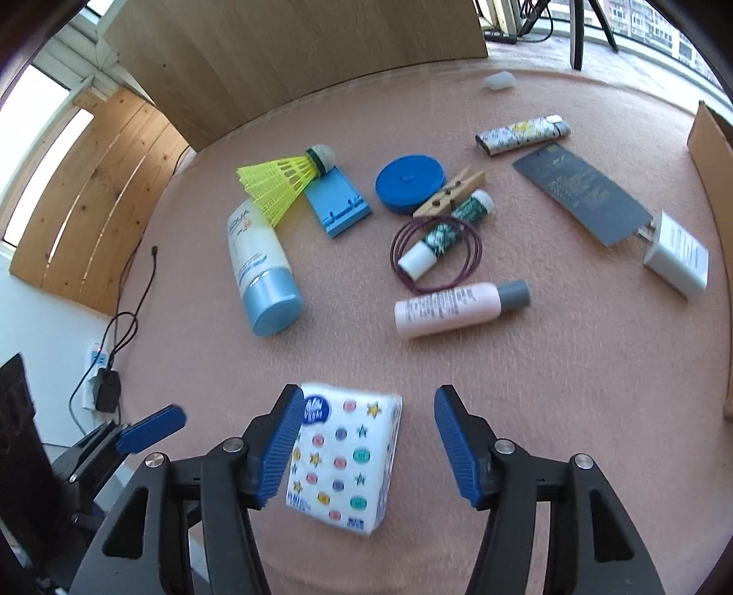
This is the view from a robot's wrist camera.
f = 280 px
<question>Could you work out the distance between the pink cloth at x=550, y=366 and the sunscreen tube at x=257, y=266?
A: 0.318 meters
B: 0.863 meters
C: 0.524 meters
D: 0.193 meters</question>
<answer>D</answer>
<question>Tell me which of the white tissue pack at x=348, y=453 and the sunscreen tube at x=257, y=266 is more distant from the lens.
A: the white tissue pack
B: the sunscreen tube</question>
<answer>B</answer>
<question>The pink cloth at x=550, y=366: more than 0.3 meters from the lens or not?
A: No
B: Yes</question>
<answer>A</answer>
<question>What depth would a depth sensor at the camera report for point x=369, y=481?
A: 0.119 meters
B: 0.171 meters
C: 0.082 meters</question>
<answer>A</answer>
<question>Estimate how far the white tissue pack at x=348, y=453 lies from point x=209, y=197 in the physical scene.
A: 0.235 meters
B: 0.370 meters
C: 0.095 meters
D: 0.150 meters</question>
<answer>B</answer>
